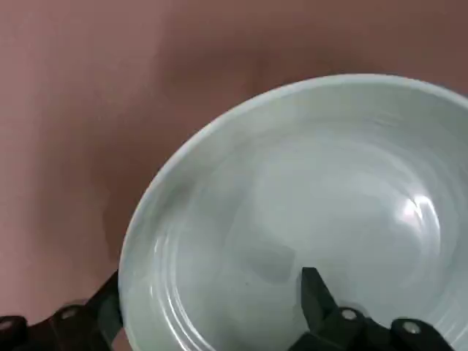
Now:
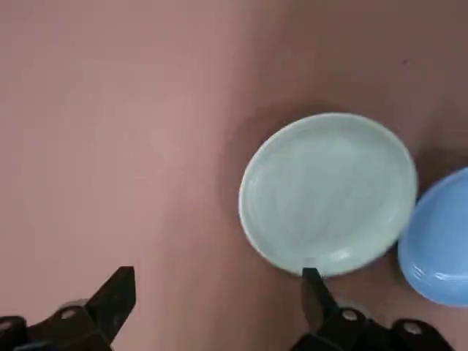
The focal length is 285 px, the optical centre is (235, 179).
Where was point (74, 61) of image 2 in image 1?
out of view
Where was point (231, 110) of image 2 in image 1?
[121, 51]
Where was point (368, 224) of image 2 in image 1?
hidden
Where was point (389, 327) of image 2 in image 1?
on the gripper
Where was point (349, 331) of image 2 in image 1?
on the gripper
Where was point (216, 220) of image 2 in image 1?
hidden
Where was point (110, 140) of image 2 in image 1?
out of view
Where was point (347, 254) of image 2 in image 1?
out of view
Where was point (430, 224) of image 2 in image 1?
out of view
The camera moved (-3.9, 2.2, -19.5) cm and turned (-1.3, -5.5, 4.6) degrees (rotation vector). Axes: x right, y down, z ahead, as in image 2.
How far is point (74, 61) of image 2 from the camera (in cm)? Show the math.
Same point in image 1: out of view, so can't triangulate
Depth ≈ 31.2 cm
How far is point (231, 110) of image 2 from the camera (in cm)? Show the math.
Same point in image 1: (121, 51)
Lens distortion: small
Without the rotation = (121, 51) rotated by (1.3, 5.5, -4.6) degrees = (141, 56)
Parallax in x = 141 − 231 = -90 px
Pixels from centre = 141 − 235 = -94 px
Depth = (focal length × move right − pixels from centre × move ahead) ÷ parallax = (285 × (-3.9) − (-94) × (-19.5)) ÷ (-90) = (-1111.5 − 1833) ÷ (-90) = -2944.5 ÷ (-90) = 32.7 cm
